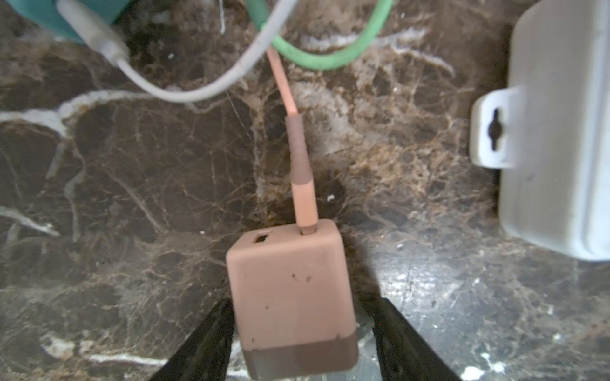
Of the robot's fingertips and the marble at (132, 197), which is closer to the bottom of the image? the robot's fingertips
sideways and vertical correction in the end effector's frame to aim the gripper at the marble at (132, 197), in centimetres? 7.4 centimetres left / 4.3 centimetres up
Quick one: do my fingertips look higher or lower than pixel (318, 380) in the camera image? higher
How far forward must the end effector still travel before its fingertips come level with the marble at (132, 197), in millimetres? 22 millimetres
